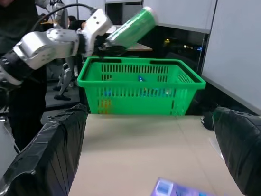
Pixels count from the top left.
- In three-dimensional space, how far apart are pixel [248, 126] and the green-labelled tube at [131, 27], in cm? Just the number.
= 40
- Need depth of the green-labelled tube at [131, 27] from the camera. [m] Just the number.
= 0.43
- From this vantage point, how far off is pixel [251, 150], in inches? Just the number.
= 3
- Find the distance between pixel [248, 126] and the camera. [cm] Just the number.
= 7
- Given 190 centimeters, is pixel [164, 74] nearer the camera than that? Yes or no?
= yes
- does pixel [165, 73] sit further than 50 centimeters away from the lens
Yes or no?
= yes
